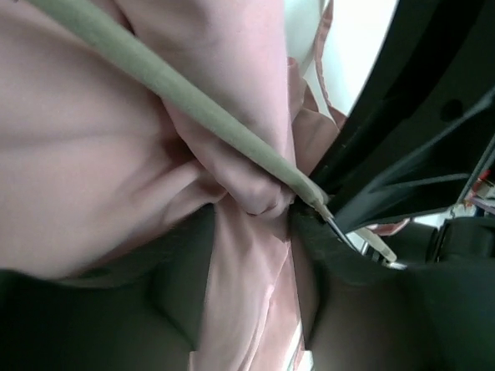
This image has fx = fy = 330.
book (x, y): no book visible
pink fabric pixel: (249, 305)
